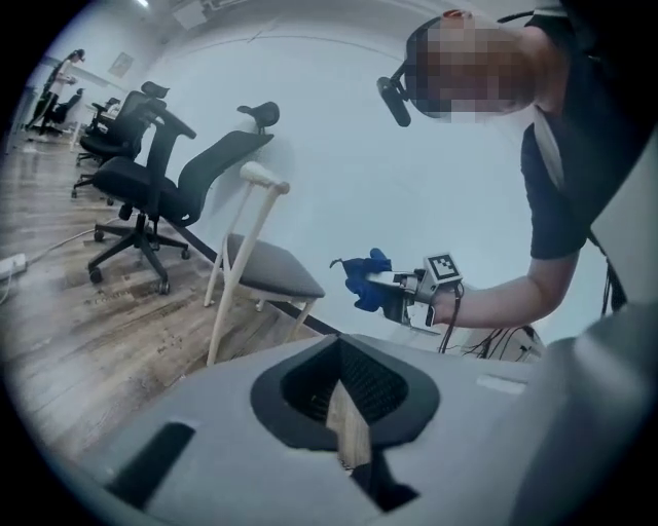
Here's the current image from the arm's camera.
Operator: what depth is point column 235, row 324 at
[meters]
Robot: approx. 0.693 meters
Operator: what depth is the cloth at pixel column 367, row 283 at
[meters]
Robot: approx. 0.326 meters
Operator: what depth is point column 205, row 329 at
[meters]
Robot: approx. 0.552 meters
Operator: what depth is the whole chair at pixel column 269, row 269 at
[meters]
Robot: approx. 0.508 meters
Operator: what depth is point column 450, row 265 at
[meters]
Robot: approx. 0.267 meters
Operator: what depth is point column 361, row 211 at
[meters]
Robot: approx. 0.880 meters
